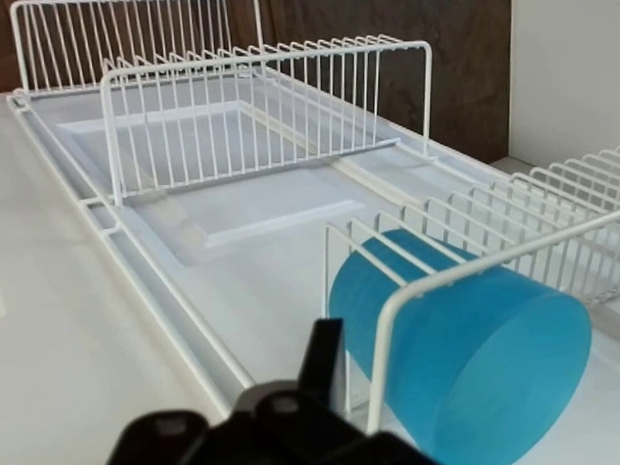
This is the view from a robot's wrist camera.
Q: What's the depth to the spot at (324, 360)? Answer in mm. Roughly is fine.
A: roughly 133 millimeters
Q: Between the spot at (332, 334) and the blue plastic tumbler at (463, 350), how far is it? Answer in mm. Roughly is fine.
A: roughly 65 millimeters
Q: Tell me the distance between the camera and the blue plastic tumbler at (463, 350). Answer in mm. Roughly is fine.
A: roughly 191 millimeters
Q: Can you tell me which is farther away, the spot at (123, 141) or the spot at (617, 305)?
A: the spot at (123, 141)
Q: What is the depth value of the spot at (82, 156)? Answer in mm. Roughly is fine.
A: roughly 637 millimeters
